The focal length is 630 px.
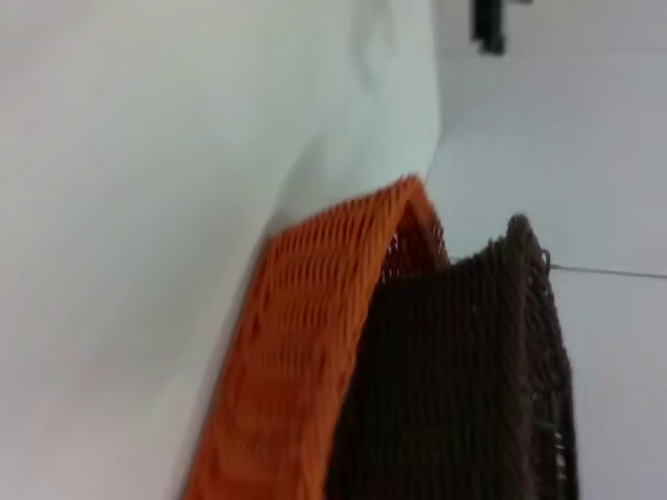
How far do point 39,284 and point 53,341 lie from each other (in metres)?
0.023

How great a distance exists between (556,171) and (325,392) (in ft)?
1.617

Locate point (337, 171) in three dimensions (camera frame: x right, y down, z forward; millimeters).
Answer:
(-3, -62, 489)

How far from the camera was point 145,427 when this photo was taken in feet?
0.961

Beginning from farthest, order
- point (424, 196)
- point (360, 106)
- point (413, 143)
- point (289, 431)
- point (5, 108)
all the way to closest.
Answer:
point (413, 143)
point (360, 106)
point (424, 196)
point (289, 431)
point (5, 108)

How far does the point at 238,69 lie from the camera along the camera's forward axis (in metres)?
0.344

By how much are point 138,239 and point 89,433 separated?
8.4 centimetres

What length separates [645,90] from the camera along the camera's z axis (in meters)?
0.711

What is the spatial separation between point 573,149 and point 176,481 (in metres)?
0.559

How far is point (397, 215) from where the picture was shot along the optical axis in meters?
0.340

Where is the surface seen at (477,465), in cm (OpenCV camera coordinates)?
(6.5, 10.2, 30.2)

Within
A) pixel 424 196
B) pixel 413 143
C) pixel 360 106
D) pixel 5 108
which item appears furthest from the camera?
pixel 413 143

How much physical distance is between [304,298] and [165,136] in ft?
0.345

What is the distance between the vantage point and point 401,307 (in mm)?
387

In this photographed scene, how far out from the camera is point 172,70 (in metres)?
0.293

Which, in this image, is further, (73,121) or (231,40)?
(231,40)

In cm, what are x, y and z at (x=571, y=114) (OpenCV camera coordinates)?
(26.5, -15.8, 73.0)

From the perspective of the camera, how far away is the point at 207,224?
32.8 centimetres

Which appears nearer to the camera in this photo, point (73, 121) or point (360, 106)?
point (73, 121)

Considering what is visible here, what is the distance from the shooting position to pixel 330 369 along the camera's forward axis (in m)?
0.291

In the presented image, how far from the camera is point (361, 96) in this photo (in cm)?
52.5

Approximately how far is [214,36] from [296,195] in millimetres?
130
